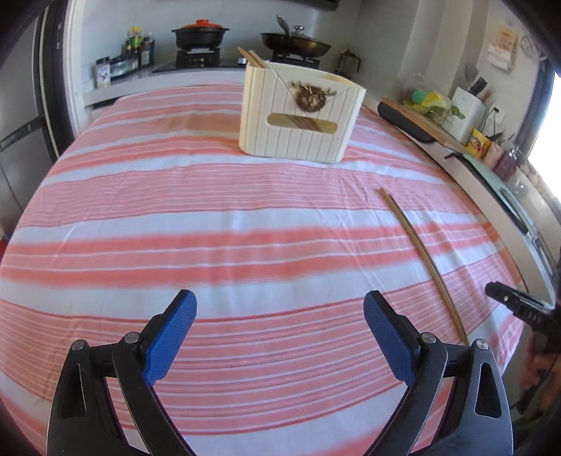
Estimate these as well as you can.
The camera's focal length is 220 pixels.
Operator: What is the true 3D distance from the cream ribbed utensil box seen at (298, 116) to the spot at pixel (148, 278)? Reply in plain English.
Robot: A straight line from the cream ribbed utensil box seen at (298, 116) to the spot at pixel (148, 278) would be 244mm long.
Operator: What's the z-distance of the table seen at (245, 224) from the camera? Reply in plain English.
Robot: The table seen at (245, 224) has a depth from the camera of 200mm.
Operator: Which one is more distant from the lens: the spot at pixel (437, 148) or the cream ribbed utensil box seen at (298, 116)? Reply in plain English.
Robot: Seen from the camera, of the spot at pixel (437, 148) and the cream ribbed utensil box seen at (298, 116) the further one is the spot at pixel (437, 148).
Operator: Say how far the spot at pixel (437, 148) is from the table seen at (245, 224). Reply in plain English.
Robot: The 3D distance between the spot at pixel (437, 148) and the table seen at (245, 224) comes to 545mm.
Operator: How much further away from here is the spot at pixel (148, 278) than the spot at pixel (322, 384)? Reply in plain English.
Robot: The range offset of the spot at pixel (148, 278) beyond the spot at pixel (322, 384) is 28mm.
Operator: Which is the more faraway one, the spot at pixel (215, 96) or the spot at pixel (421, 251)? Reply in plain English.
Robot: Of the spot at pixel (215, 96) and the spot at pixel (421, 251), the more distant from the viewpoint is the spot at pixel (215, 96).
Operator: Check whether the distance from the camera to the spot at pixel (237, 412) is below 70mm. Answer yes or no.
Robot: no
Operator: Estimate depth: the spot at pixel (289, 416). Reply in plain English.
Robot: The estimated depth of the spot at pixel (289, 416) from the camera is 100mm.
